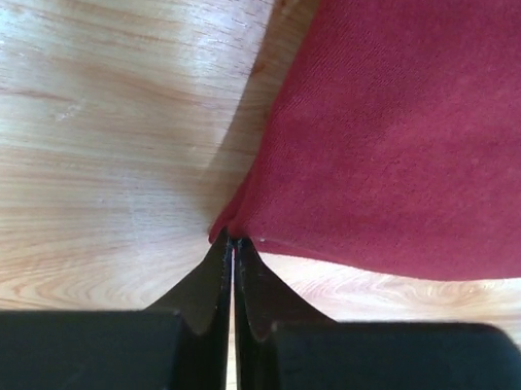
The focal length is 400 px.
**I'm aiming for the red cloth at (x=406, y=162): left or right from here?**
right

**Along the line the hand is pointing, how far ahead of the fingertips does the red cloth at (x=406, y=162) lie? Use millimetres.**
roughly 13 mm

